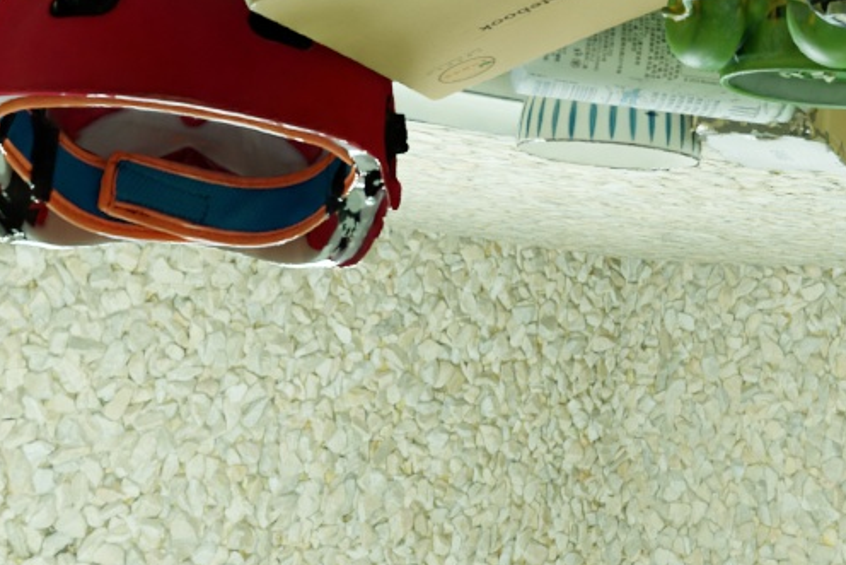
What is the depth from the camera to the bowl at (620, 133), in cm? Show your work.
Edge pixels: (518, 125), (700, 146)
True size parallel to the image plane ≈ 11.5 cm
Size in the image = √((700 - 518)² + (146 - 125)²) = 183 px
Focal length ≈ 1570 px
Distance = focal length × true size / size in the image = 1570 × 11.5 / 183 = 98.7 cm
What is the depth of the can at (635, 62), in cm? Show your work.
Edge pixels: (509, 73), (796, 109)
True size parallel to the image plane ≈ 14.9 cm
Size in the image = √((796 - 509)² + (109 - 73)²) = 289 px
Distance = focal length × true size / size in the image = 1570 × 14.9 / 289 = 80.9 cm
